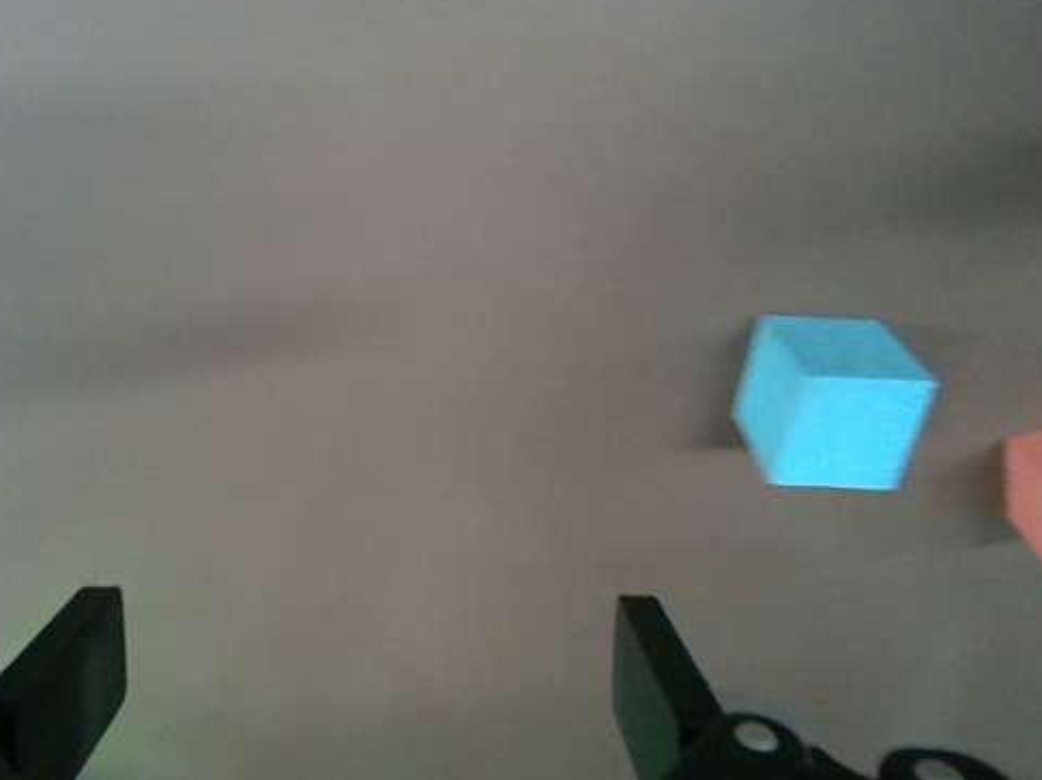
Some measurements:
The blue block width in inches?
3.7 in
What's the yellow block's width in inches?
No yellow block in view
